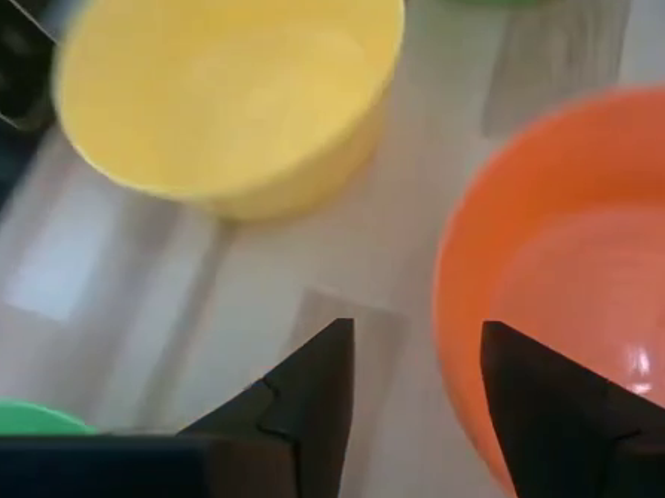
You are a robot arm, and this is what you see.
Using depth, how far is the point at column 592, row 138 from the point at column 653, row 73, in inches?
Approximately 2.8 in.
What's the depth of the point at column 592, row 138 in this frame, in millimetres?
Looks like 130 mm.
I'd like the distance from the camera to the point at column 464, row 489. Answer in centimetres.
It's about 13.9 cm away.
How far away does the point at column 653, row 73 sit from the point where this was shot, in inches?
Somewhere near 6.7 in.
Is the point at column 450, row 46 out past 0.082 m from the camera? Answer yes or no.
Yes
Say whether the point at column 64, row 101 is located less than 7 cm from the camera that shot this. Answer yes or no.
No
